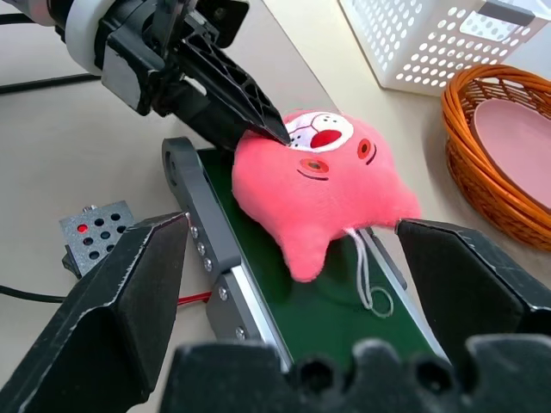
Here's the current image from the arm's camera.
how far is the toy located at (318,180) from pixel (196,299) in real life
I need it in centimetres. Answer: Approx. 11.4 centimetres.
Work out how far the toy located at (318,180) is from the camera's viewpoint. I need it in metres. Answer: Approx. 0.177 metres.
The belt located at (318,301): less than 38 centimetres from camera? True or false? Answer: True.
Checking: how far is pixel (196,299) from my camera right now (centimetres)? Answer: Approx. 22.3 centimetres.
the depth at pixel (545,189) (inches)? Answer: Approx. 14.4 inches.
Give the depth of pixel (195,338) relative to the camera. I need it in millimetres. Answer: Approx. 214 millimetres.
